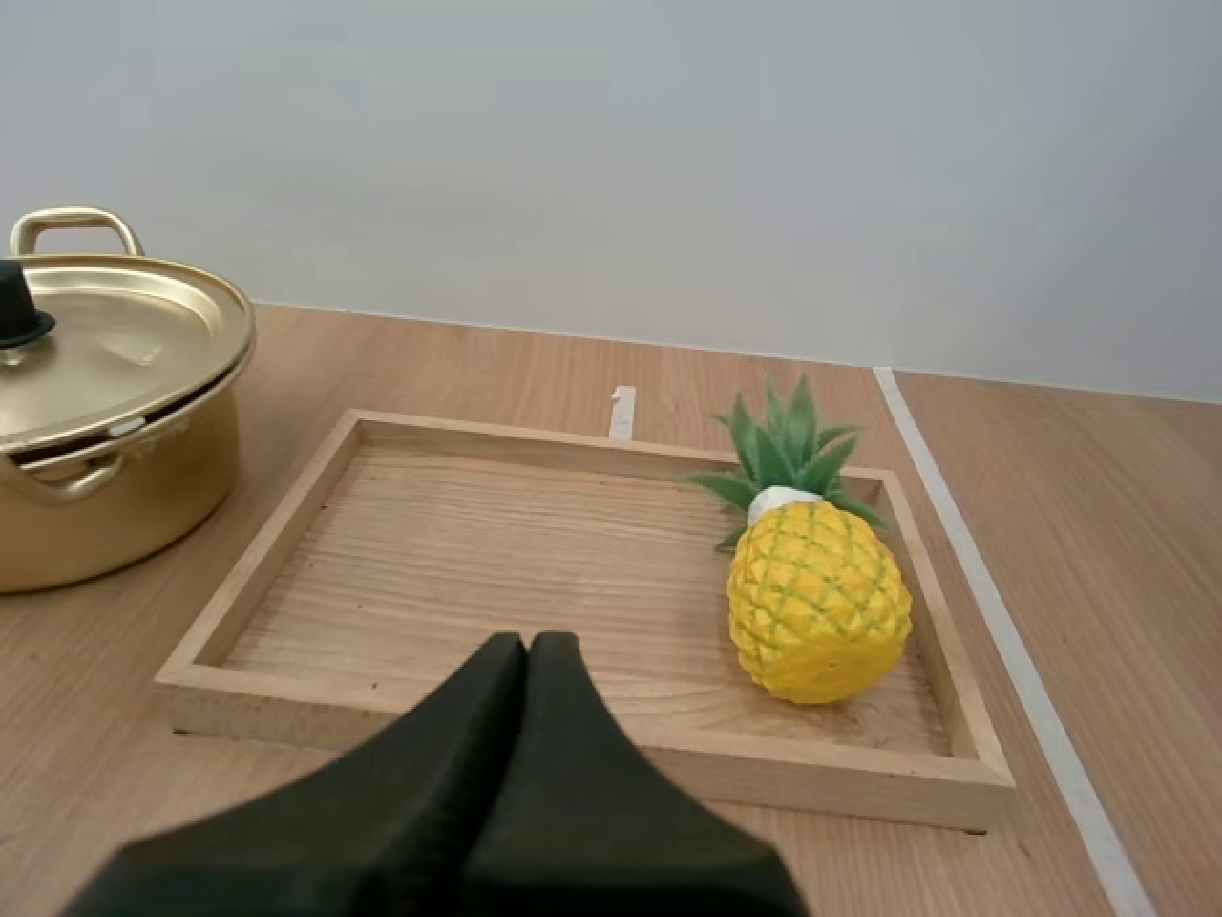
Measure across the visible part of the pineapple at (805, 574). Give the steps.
Actual size ≈ 10.1 cm
Edge pixels: (756, 425), (846, 695)
Apparent size = √((846 − 756)² + (695 − 425)²) = 285 px
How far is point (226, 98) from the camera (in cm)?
41.0
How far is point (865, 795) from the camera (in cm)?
22.4
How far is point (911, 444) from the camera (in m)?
0.409
